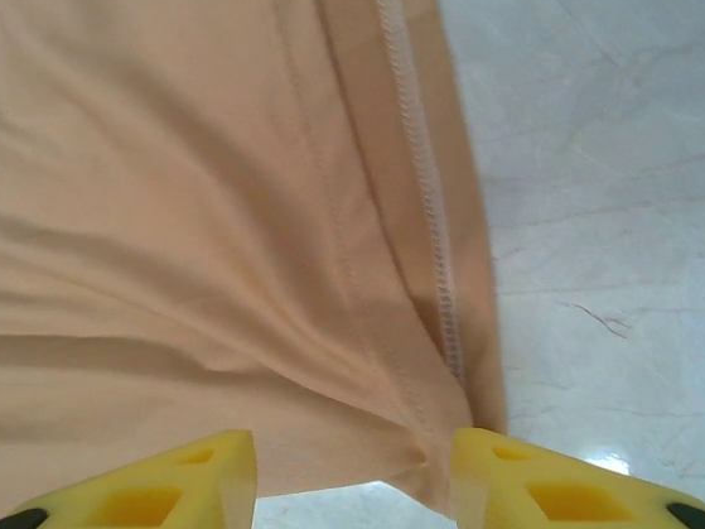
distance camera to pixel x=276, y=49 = 16 centimeters.
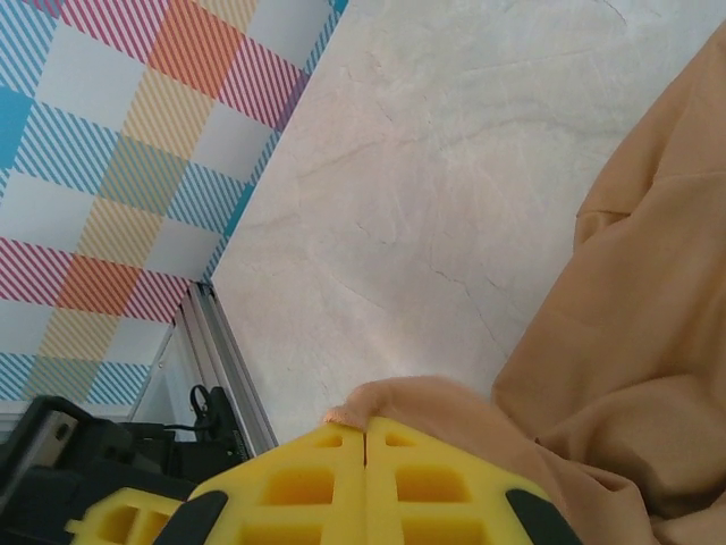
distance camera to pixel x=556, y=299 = 23 centimeters.
